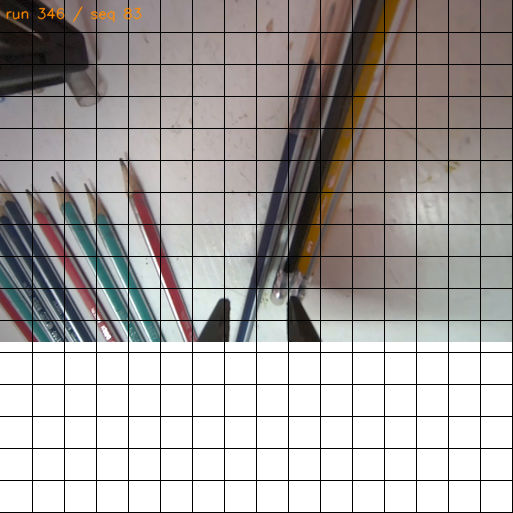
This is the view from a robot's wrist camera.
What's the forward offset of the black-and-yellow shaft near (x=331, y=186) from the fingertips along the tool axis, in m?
0.015
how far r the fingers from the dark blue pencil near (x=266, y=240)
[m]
0.026
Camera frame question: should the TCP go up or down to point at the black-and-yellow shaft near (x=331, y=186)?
up
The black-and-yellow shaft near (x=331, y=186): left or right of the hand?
right
